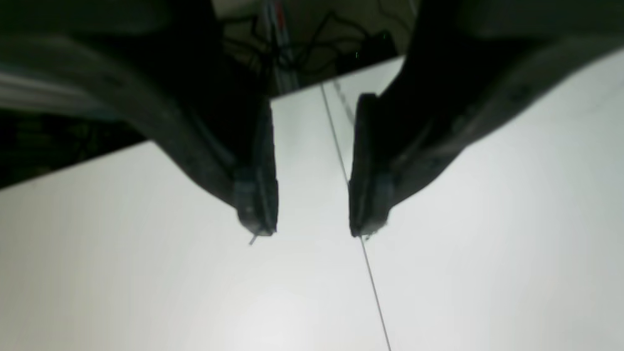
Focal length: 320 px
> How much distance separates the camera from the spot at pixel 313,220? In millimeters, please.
237 mm, roughly.
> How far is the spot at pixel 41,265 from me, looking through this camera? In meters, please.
Depth: 0.30 m.
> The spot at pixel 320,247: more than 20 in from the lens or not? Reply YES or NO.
NO
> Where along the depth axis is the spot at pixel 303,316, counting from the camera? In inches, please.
The camera is 10 in from the spot at pixel 303,316.
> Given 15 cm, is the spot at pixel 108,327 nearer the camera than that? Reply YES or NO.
NO
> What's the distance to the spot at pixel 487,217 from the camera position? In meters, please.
It's 0.21 m away.
